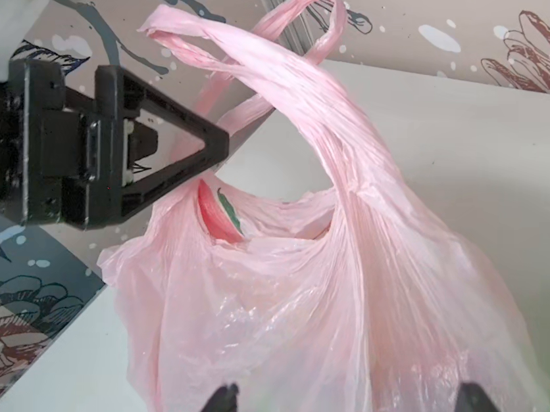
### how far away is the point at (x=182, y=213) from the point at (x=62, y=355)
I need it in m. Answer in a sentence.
The distance separating the point at (x=62, y=355) and the point at (x=182, y=213) is roughly 0.383 metres.

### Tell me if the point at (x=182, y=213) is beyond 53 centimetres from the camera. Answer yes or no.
no

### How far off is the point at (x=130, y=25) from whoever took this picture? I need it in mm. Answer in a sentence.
The distance from the camera to the point at (x=130, y=25) is 601 millimetres.

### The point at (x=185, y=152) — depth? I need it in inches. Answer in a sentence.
The point at (x=185, y=152) has a depth from the camera of 10.3 inches.

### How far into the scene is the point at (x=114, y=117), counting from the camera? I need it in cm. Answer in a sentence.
The point at (x=114, y=117) appears at a camera distance of 20.6 centimetres.

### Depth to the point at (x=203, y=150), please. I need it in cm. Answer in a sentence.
The distance from the camera to the point at (x=203, y=150) is 25.2 centimetres.

